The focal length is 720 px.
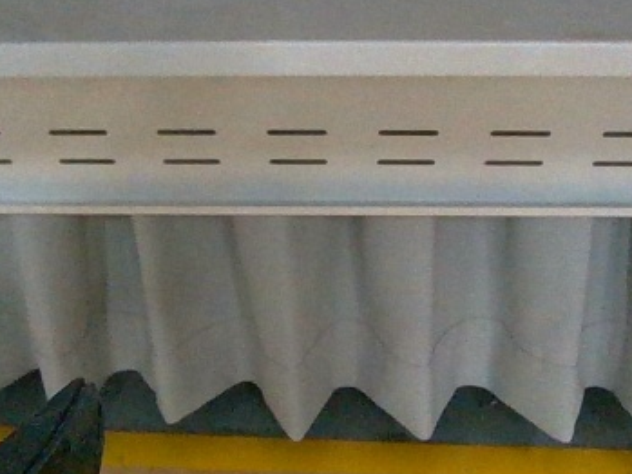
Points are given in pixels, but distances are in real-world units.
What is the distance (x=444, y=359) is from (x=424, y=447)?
3.93 inches

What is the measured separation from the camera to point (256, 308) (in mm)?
747

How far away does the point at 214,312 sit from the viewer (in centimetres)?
80.2

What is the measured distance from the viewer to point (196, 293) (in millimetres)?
779

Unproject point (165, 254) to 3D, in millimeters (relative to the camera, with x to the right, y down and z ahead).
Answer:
(-155, 17, 739)

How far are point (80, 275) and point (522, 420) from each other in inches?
20.43

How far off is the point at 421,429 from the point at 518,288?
0.186m

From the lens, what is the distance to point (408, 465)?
30.90 inches

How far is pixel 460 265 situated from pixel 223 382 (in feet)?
0.986

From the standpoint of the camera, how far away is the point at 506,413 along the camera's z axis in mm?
845

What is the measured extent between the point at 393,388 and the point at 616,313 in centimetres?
25.2

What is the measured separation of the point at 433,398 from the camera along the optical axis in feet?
2.675

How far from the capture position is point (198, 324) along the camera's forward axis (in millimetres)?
784

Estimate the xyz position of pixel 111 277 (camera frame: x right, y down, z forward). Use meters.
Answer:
(-0.227, 0.045, 0.796)

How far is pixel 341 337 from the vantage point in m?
0.802

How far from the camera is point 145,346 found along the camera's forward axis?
2.692ft

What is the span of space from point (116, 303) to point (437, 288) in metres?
0.354

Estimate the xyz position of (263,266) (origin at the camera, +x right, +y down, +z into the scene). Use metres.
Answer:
(-0.053, 0.029, 0.718)
